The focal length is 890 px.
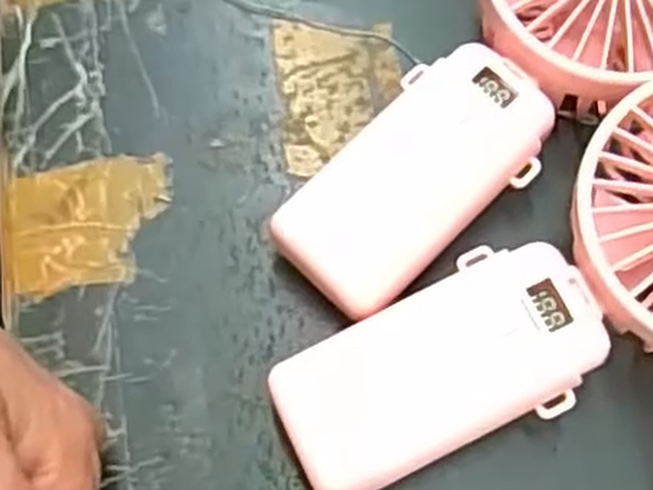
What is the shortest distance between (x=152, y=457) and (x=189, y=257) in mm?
65

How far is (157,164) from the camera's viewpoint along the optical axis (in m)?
0.308

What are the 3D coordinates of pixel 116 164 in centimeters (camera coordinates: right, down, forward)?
(-7.1, -2.7, 30.7)

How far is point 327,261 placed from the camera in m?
0.270

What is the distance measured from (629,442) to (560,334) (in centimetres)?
5.3

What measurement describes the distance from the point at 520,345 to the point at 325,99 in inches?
4.68

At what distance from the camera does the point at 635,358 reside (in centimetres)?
28.5

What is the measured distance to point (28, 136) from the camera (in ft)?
1.020

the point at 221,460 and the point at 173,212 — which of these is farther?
the point at 173,212

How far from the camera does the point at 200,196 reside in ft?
0.998

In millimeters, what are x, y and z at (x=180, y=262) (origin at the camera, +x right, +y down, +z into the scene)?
(-48, 6, 296)

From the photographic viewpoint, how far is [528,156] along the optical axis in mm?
280

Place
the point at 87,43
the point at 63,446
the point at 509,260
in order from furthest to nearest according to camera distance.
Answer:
the point at 87,43, the point at 509,260, the point at 63,446

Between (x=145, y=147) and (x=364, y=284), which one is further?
(x=145, y=147)

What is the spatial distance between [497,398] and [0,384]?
0.129m

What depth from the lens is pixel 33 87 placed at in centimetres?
32.0

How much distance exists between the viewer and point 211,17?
0.328m

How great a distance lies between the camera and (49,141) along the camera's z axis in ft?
1.019

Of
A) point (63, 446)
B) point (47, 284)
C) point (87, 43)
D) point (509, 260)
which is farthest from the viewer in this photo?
point (87, 43)

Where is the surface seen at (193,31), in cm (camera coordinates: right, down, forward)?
(-4.8, -7.8, 32.7)

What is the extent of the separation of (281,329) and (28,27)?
0.145m

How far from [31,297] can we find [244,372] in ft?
0.239

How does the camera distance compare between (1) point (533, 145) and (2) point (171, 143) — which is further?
(2) point (171, 143)
